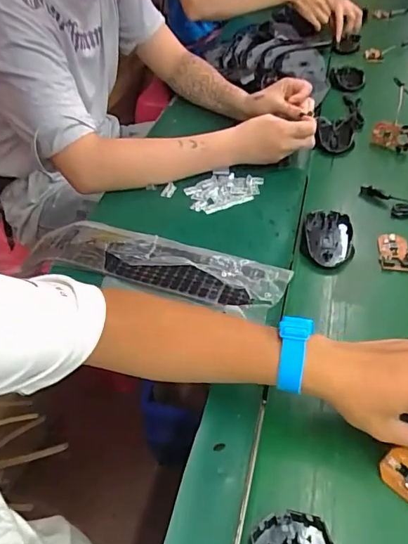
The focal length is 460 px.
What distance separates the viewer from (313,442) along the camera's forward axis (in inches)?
16.88

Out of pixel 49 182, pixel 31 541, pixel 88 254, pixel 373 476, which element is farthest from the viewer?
pixel 49 182

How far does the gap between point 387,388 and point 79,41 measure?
75.2cm

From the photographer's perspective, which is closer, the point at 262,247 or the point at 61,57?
the point at 262,247

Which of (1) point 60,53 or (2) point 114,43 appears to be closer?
(1) point 60,53

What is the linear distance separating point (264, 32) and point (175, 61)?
0.257 meters

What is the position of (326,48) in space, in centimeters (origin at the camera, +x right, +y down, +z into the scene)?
(29.4, -54.0, 117.3)

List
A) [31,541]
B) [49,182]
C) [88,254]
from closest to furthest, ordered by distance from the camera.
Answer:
[31,541]
[88,254]
[49,182]

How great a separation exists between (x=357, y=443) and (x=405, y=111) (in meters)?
0.721

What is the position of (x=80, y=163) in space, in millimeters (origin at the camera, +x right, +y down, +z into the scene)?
(-198, -171, 731)

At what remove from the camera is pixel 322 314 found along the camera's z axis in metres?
0.535

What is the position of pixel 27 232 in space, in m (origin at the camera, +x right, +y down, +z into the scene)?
(-0.386, -0.083, 0.983)

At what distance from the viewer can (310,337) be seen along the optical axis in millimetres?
390

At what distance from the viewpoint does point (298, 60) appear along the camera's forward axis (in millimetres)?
1028

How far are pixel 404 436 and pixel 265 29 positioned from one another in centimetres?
99.5

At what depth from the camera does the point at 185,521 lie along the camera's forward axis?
35.5cm

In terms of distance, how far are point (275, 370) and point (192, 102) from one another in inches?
28.63

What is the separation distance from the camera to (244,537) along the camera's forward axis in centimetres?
36.7

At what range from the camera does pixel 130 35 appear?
95.1 cm

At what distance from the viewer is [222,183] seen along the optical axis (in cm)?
72.8

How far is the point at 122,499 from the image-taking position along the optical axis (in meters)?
1.176

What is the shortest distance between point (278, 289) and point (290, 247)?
0.312 feet

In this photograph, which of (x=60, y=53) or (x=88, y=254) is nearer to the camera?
(x=88, y=254)
